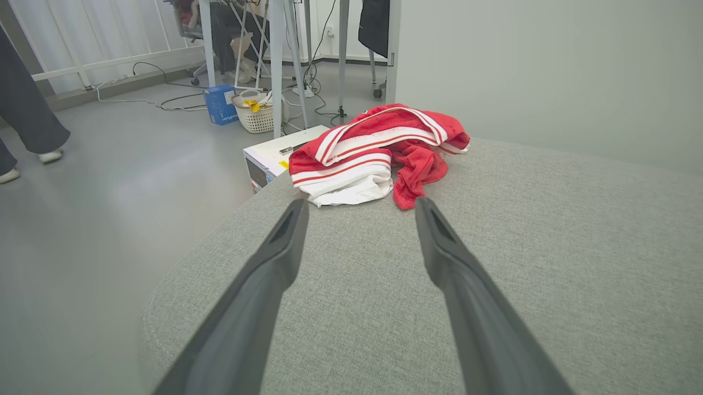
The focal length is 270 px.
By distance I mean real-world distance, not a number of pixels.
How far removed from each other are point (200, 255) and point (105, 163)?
139.6 centimetres

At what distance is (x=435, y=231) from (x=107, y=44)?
2.82 meters

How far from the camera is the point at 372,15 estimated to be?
5.315 feet

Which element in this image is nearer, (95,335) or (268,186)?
(268,186)

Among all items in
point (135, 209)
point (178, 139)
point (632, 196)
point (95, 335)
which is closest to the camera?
point (632, 196)

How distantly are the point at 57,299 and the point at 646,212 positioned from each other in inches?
46.65

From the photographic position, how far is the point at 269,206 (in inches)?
12.64

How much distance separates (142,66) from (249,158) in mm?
2103

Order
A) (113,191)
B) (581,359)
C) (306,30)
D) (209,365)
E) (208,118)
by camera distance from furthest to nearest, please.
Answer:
(306,30) → (208,118) → (113,191) → (581,359) → (209,365)

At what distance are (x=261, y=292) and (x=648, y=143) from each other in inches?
30.22

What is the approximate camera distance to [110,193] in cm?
102.9

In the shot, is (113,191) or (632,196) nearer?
(632,196)

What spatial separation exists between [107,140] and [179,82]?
1.15 metres

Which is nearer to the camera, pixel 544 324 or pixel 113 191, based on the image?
pixel 544 324

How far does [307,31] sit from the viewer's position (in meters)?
2.16

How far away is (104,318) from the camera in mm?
628

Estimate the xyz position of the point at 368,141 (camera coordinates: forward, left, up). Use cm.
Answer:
(32.7, -2.2, 5.7)

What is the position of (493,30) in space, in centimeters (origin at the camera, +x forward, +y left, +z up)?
(55.0, -29.7, 32.7)

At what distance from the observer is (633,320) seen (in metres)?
0.18

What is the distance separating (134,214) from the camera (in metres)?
0.92

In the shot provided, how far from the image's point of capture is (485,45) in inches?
22.40

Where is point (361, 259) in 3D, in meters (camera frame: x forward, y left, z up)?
(0.244, -0.010, -0.065)

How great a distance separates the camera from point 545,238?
24.9cm
